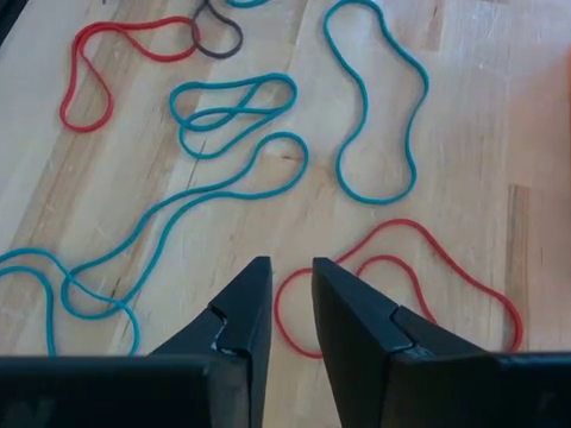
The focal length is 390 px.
farther from camera: point x=31, y=214 or point x=406, y=79?
point x=406, y=79
How long would a straight line from point x=31, y=214 to point x=334, y=172 be? I need it in mm. Roughly is fine.
165
Need to know the nearer one: point x=0, y=249 or point x=76, y=36.
point x=0, y=249
